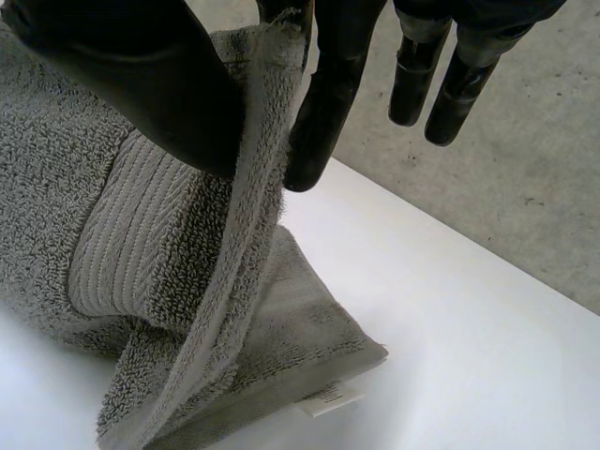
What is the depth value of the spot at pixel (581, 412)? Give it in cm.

Around 41.0 cm.

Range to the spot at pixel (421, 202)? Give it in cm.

The camera is 69.5 cm from the spot at pixel (421, 202).

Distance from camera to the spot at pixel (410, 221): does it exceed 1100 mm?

no

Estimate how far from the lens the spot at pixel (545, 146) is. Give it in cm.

I'd estimate 57.3 cm.

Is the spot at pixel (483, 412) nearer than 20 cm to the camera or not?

no

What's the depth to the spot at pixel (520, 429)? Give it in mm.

It's 366 mm away.

